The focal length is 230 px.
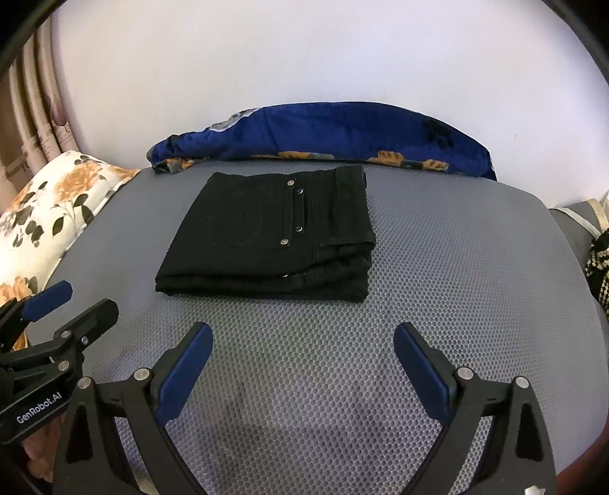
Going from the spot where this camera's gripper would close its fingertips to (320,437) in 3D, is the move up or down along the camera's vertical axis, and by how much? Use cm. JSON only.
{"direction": "down", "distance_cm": 11.6}

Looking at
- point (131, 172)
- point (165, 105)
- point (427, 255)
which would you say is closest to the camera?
point (427, 255)

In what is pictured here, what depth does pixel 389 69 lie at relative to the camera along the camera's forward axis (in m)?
0.345

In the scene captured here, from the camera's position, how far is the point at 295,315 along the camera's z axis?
0.783 ft

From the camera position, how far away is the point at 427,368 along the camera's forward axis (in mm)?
73

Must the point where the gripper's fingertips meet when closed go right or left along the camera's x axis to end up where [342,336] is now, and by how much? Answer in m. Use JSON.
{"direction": "right", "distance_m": 0.037}

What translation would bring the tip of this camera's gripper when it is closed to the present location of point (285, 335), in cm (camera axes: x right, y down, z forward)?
(-1.9, 4.0, 9.5)

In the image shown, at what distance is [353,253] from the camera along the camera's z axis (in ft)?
0.751

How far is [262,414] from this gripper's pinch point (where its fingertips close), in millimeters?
118

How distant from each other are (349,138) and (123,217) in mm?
501

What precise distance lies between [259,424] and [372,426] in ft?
0.326

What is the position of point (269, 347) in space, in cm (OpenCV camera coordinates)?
(-3.3, 8.7, 21.9)

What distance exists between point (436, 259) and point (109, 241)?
1.879 feet

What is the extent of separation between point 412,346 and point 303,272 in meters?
0.155

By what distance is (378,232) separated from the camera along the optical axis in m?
0.308

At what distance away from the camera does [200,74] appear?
40.8 cm

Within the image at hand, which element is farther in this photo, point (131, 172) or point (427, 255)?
point (131, 172)

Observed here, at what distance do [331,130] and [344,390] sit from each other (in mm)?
411

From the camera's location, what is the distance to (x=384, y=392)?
0.177m

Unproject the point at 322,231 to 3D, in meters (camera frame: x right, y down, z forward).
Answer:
(0.022, -0.031, 0.262)

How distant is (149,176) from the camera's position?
0.519m

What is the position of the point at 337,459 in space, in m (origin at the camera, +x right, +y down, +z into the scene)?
(0.029, 0.168, 0.142)

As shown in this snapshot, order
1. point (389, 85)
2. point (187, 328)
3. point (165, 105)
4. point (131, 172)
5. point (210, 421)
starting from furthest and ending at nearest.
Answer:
1. point (131, 172)
2. point (165, 105)
3. point (389, 85)
4. point (187, 328)
5. point (210, 421)

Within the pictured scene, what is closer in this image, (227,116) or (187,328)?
(187,328)

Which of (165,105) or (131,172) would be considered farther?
(131,172)

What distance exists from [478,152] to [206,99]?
2.137 ft

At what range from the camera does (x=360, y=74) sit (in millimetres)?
370
